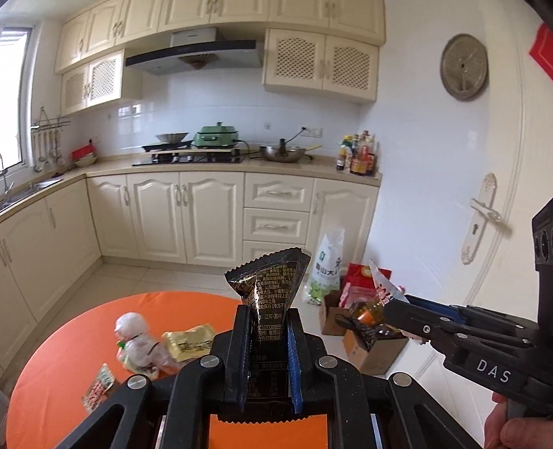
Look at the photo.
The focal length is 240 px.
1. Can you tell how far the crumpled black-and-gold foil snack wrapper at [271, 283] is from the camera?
0.1 metres.
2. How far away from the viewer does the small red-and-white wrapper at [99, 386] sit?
0.2 metres.
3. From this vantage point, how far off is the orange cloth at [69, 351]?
0.3 metres.
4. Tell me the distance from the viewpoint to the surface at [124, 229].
1.7 metres.
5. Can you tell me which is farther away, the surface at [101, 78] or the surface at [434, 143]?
The surface at [101, 78].
